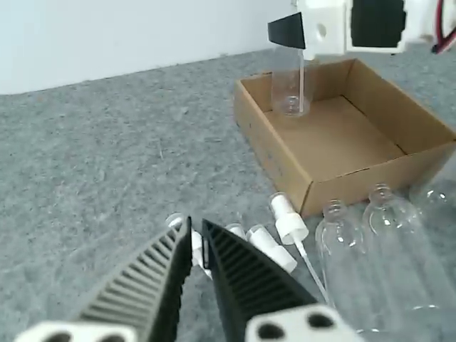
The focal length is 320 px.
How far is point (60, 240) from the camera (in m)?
0.30
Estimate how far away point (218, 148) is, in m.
0.38
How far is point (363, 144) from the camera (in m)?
0.39
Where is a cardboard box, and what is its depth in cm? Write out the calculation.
Pixel: (273, 154)
Edges: (255, 153), (419, 105)
Size in the image = sqrt((419 - 255)^2 + (153 - 105)^2) = 171 px
Physical size ≈ 18.3 cm
Depth = focal length * physical size / size in the image = 320 * 18.3 / 171 = 34.2 cm
